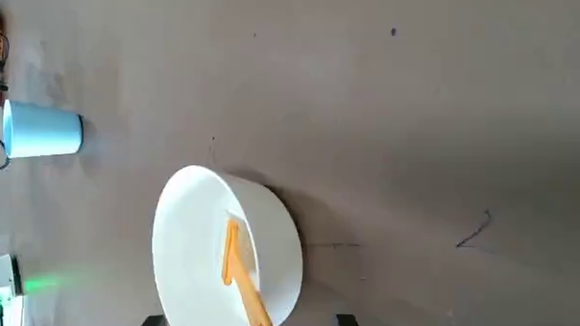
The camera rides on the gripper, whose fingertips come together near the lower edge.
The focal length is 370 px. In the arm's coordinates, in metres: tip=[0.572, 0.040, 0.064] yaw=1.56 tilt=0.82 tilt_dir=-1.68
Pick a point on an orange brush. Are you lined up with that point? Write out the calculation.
Orange brush: at (248, 292)
Spot straight below the gripper: (348, 290)
Gap right in the image: about -0.029 m
Gap up in the image: about 0.003 m
Image right, in the arm's axes = (cos(yaw), sin(yaw)) = (cos(1.56), sin(1.56)) = (0.011, 1.000)
Image up, in the arm's axes = (-sin(yaw), cos(yaw)) = (-1.000, 0.011)
Move = gap right * image right + gap up * image up = -0.029 * (0.011, 1.000) + 0.003 * (-1.000, 0.011) = (-0.003, -0.029) m
Target = tip + move = (0.572, 0.040) + (-0.003, -0.029) = (0.569, 0.011) m
Length of the move = sqrt((-0.003)^2 + (-0.029)^2) = 0.029 m
Lined up (within 0.02 m)? 0.029 >= 0.02, so no
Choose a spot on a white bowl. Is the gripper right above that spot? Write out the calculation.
White bowl: at (196, 277)
Spot straight below the gripper: (348, 290)
Gap right in the image: about -0.119 m
Gap up in the image: about -0.012 m (measured in the arm's xy plane; from this camera angle, the point appears above the landing spot)
Image right, in the arm's axes = (cos(yaw), sin(yaw)) = (cos(1.56), sin(1.56)) = (0.011, 1.000)
Image up, in the arm's axes = (-sin(yaw), cos(yaw)) = (-1.000, 0.011)
Move = gap right * image right + gap up * image up = -0.119 * (0.011, 1.000) + (-0.012) * (-1.000, 0.011) = (0.011, -0.119) m
Target = tip + move = (0.572, 0.040) + (0.011, -0.119) = (0.583, -0.079) m
Length of the move = sqrt(0.011^2 + (-0.119)^2) = 0.120 m
Lined up (within 0.02 m)? 0.120 >= 0.02, so no
